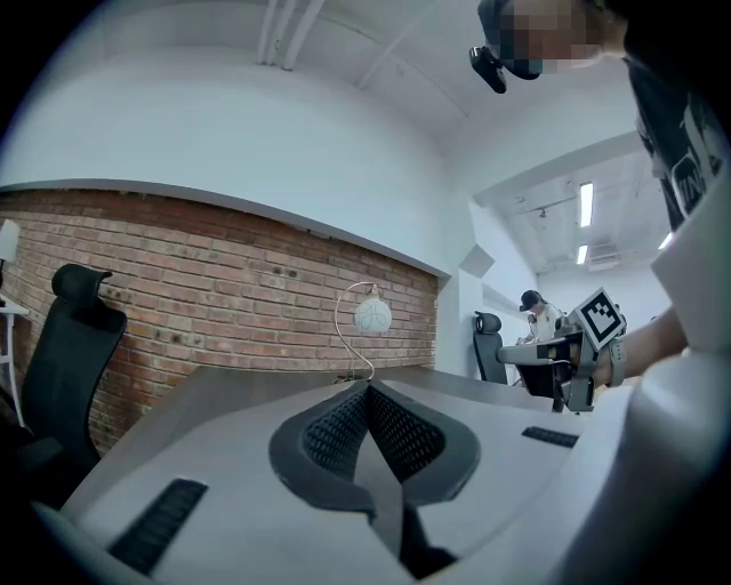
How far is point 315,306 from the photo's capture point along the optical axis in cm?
80.4

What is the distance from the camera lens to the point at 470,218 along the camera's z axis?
1129mm

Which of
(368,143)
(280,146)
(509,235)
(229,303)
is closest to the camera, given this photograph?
(229,303)

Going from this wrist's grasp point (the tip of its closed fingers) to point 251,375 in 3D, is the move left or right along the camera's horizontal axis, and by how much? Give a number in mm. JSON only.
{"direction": "left", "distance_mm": 440}

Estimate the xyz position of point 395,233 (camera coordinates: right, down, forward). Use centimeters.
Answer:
(17.9, -34.1, 96.3)

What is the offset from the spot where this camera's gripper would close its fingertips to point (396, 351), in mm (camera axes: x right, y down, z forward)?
(191, 315, 919)

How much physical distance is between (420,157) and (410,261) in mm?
1067

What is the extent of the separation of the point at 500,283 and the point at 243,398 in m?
2.532

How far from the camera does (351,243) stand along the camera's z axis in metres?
0.955

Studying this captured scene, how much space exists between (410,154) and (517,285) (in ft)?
8.977

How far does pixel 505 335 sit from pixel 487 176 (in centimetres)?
227.6

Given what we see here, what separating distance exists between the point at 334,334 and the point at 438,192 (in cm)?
141.0

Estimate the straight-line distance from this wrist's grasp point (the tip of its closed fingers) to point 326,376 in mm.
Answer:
704

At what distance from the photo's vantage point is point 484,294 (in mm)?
1713

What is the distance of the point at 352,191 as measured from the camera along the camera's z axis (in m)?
0.841

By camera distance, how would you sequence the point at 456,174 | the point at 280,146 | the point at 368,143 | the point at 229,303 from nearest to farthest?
the point at 229,303, the point at 280,146, the point at 368,143, the point at 456,174

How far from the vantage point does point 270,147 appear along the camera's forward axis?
0.624 m

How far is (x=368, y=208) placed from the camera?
882 millimetres

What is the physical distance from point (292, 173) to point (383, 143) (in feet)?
2.666

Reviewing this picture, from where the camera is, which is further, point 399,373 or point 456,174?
point 456,174

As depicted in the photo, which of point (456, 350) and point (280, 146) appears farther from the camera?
point (456, 350)

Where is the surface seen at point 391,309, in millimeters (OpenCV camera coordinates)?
(162, 104, 1047)

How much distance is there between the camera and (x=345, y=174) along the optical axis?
2.734ft

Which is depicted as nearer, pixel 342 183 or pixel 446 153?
pixel 342 183

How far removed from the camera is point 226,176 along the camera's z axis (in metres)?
0.520

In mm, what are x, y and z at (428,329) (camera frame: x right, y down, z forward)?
(473, 277, 1214)

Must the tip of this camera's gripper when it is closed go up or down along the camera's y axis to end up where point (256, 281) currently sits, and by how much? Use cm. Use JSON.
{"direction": "up", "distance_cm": 10.0}
